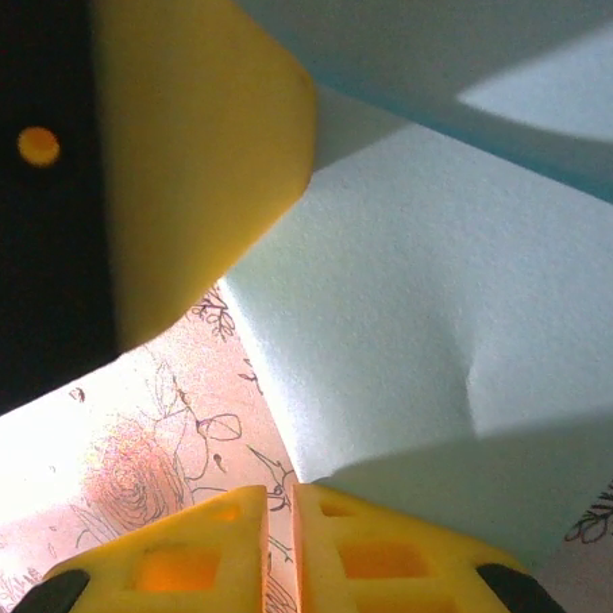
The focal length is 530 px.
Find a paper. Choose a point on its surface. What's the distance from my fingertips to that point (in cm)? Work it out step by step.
Where the fingertips would meet: pixel (280, 509), depth ≈ 9.3 cm
Paper: pixel (469, 332), depth ≈ 6.7 cm
Ahead = object depth − fingertip depth = 6.7 − 9.3 = -2.6 cm
Right of the fingertips ≈ 2.4 cm
Down from the fingertips ≈ -3.3 cm
Straight-line distance = √(ahead² + right² + down²) = √((-2.6)² + 2.4² + (-3.3)²) = 4.8 cm
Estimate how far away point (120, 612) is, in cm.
5.7
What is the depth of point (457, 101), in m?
0.067
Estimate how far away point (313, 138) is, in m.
0.071
